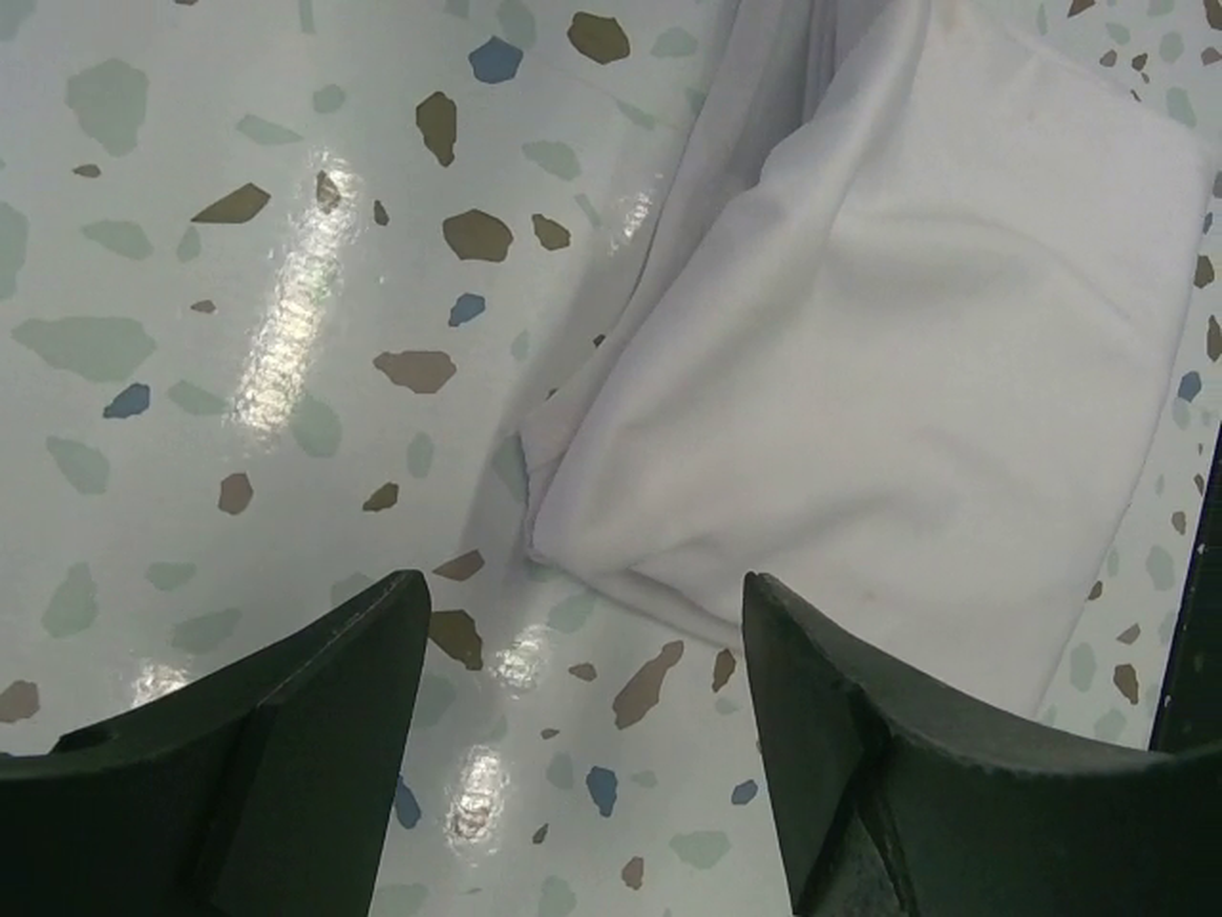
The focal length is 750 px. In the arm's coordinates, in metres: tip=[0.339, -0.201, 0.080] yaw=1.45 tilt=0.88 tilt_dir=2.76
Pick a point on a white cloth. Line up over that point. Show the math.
White cloth: pixel (881, 396)
Going straight down, the gripper lands at: (541, 562)
Error right in the image ≈ 0.098 m
Error up in the image ≈ 0.044 m
Image right, in the arm's axes = (cos(yaw), sin(yaw)) = (cos(1.45), sin(1.45)) = (0.121, 0.993)
Image up, in the arm's axes = (-sin(yaw), cos(yaw)) = (-0.993, 0.121)
Move = error right × image right + error up × image up = 0.098 × (0.121, 0.993) + 0.044 × (-0.993, 0.121) = (-0.032, 0.103) m
Goal = tip + move = (0.339, -0.201) + (-0.032, 0.103) = (0.307, -0.098) m
Length of the move = √((-0.032)² + 0.103²) = 0.108 m
Lined up before the move (within 0.02 m)? 0.108 ≥ 0.02, so no
